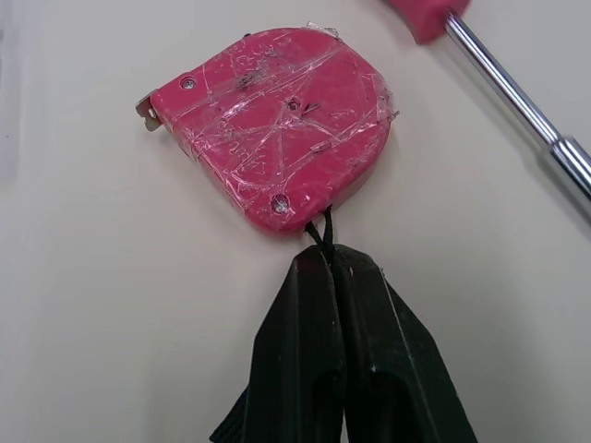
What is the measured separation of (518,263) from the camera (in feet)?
0.331

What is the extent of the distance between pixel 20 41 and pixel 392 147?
5.62 inches

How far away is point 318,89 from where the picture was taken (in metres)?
0.102

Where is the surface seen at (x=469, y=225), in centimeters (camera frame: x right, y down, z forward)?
(4.9, 0.1, 10.5)

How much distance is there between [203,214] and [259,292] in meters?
0.029

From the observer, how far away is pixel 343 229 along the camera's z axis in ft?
0.340

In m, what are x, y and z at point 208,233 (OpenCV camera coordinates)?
(-0.026, 0.003, 0.105)

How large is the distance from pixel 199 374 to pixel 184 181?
0.182ft

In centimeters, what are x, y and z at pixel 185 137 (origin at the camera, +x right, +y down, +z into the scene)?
(-3.1, -2.4, 10.0)

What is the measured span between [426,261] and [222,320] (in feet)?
0.192

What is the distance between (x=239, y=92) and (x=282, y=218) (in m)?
0.039

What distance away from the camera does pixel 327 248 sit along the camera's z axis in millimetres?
95

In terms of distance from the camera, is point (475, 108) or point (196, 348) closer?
point (196, 348)

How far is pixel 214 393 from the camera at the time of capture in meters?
0.093

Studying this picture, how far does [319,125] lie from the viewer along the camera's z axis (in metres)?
0.098

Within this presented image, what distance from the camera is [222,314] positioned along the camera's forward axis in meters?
0.099

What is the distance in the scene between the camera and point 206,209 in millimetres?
107

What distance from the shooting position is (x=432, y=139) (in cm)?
11.3

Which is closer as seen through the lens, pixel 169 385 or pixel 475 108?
pixel 169 385

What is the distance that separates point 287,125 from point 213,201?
32mm

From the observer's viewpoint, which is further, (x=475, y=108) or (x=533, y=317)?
(x=475, y=108)
